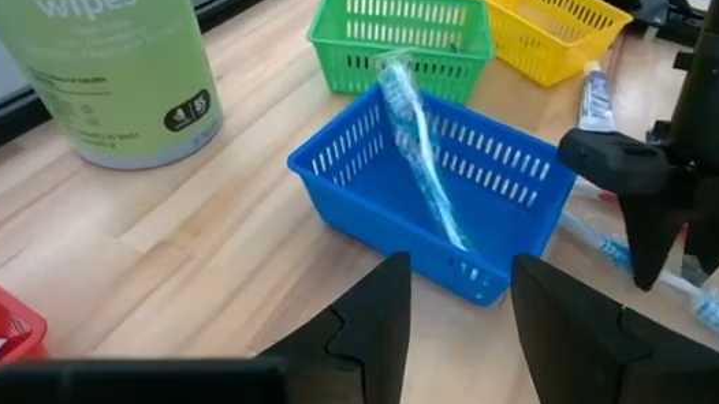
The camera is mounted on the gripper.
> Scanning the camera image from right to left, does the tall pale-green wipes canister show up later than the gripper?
Yes.
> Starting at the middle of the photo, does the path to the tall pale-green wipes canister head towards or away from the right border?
Away from.
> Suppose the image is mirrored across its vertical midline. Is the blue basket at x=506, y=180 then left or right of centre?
Left.
